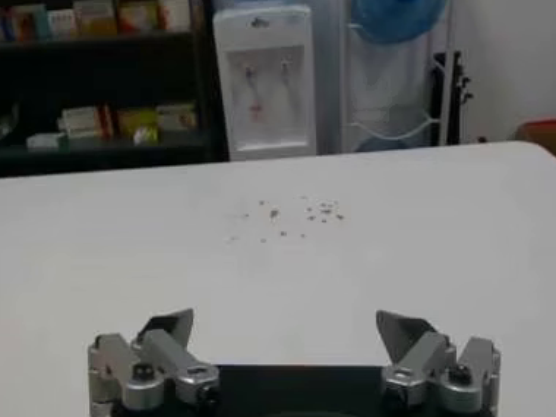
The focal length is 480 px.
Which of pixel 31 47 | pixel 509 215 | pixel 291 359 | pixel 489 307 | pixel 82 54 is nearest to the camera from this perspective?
pixel 291 359

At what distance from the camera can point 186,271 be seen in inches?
16.77

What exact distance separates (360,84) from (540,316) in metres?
1.65

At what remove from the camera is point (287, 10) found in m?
1.42

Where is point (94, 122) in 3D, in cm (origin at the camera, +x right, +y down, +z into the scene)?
(-71.6, -33.6, 183.9)

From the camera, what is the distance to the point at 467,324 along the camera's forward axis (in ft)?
1.12

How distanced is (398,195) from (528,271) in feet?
0.54

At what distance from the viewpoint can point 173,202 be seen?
54.8 cm

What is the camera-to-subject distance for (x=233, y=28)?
1.42 metres

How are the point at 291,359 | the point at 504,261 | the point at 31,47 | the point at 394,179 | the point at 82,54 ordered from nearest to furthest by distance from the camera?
the point at 291,359 < the point at 504,261 < the point at 394,179 < the point at 31,47 < the point at 82,54

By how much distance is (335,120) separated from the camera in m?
1.96

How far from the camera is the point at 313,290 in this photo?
387mm

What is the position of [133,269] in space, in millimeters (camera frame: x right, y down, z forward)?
(-132, 56, 432)

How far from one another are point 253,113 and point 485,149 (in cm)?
105.8

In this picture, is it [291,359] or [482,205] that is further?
[482,205]

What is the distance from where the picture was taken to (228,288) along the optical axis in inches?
15.66

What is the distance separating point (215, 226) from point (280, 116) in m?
1.14

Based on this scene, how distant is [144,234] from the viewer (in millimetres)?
488

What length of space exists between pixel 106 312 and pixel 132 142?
1.45 m

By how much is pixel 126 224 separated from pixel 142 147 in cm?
124.3

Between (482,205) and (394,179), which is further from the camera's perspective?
(394,179)

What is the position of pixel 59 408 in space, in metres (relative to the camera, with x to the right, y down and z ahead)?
(-0.140, 0.128, 0.300)

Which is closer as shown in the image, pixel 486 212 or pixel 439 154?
pixel 486 212
